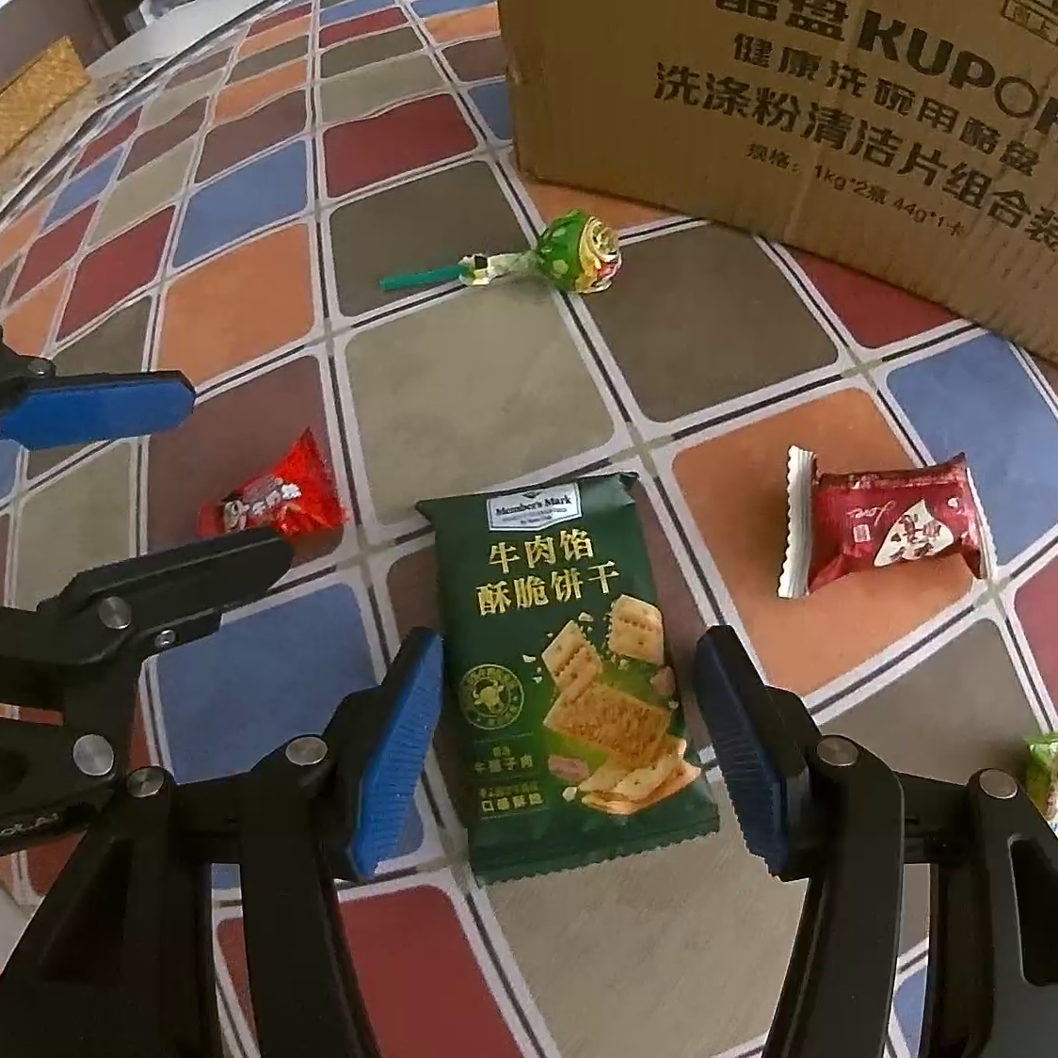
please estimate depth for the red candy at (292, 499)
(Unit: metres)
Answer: 0.129 metres.
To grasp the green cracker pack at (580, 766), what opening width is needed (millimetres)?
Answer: 43 millimetres.
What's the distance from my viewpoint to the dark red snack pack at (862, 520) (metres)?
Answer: 0.117 metres.
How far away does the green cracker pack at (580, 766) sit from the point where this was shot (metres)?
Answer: 0.103 metres.
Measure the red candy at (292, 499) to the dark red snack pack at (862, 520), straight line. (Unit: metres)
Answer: 0.132 metres.
